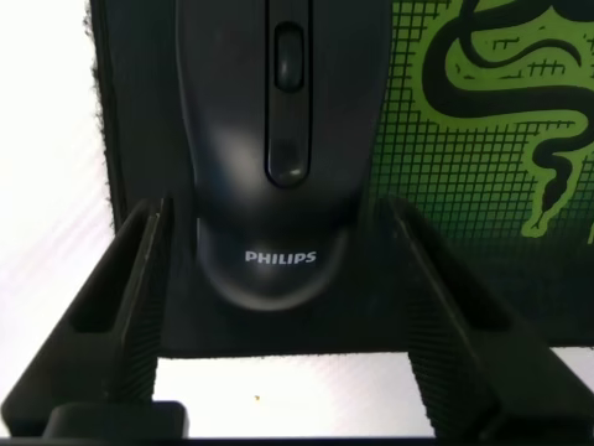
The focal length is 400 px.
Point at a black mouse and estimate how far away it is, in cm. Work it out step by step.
Location: (272, 136)
Endpoints: (192, 155), (370, 155)
Apparent size = 370 − 192 = 178 px
Actual size ≈ 4.8 cm
Distance = focal length × actual size ÷ apparent size = 400 × 4.8 ÷ 178 = 10.8 cm
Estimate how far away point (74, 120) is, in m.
0.13
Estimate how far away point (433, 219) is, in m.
0.15
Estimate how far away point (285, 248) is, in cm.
11.1
